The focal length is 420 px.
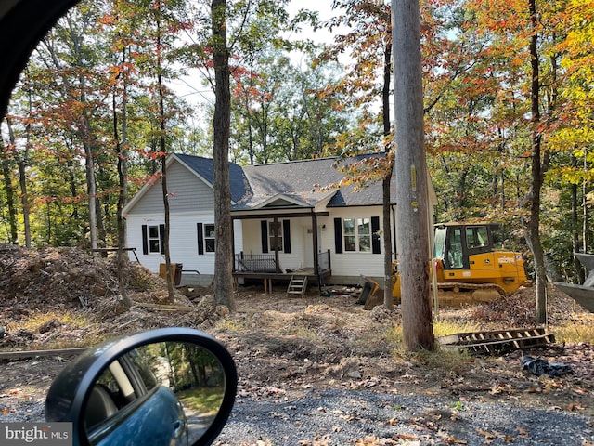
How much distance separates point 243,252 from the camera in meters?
19.5

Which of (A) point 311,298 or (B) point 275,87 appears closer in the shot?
(A) point 311,298

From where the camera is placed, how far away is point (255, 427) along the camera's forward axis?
12.3 ft

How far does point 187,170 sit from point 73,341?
13945mm

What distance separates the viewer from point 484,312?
1090 cm

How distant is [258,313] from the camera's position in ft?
34.2

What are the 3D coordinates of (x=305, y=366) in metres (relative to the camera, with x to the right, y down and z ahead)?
(0.12, 1.92, 5.70)

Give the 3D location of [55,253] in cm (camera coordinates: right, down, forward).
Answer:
(-831, 104, 1461)

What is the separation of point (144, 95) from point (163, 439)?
12.5 metres

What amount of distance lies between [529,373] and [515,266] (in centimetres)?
991

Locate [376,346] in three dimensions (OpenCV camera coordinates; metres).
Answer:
(1.24, 1.92, 6.65)

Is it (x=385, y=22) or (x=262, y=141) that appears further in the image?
(x=262, y=141)

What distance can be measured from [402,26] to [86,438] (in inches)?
247

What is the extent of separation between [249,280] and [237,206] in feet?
11.2

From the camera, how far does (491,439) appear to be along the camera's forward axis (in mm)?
3477

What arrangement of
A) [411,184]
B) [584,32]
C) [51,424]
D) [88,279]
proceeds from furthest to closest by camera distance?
[88,279], [584,32], [411,184], [51,424]

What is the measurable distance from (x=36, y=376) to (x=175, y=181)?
1604 centimetres

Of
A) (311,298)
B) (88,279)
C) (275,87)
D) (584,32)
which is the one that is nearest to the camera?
(584,32)

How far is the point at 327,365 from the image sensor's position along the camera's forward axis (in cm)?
568

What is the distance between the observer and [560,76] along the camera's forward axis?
889 centimetres

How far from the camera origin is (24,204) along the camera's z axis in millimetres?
20078

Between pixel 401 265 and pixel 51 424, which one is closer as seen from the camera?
pixel 51 424

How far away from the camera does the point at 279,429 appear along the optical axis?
12.2ft
